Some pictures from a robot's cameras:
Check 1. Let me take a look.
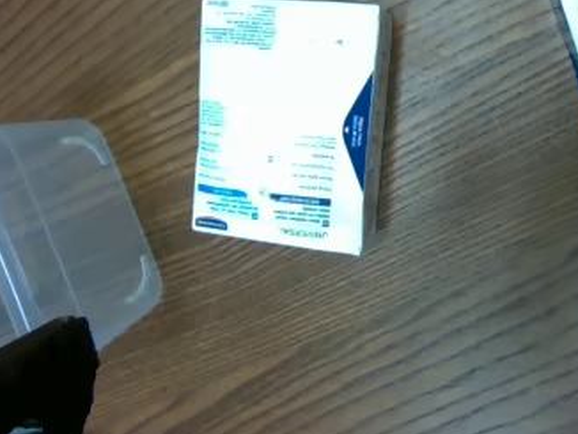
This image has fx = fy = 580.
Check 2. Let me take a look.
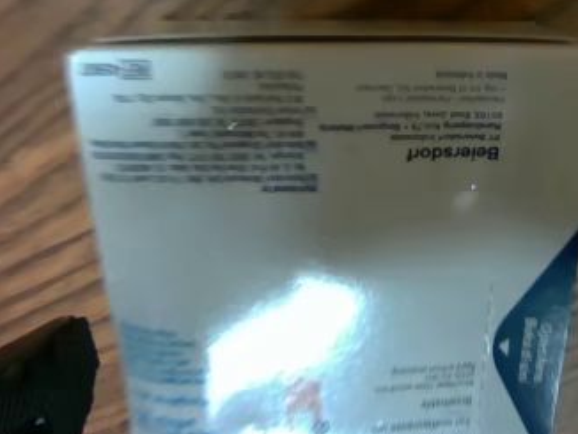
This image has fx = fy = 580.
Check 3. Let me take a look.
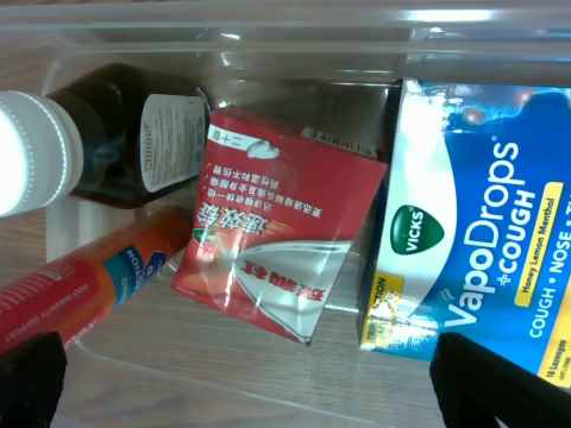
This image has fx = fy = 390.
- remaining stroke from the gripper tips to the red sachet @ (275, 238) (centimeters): 6.6
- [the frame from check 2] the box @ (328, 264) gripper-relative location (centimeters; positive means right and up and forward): -0.5, 1.4, 0.5
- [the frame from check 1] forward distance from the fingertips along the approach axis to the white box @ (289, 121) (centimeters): 15.9
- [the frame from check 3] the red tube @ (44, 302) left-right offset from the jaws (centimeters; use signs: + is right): -6.0
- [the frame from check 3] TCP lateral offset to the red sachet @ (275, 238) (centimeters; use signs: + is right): 1.3
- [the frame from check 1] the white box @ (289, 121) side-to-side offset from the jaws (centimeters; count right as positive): -3.1
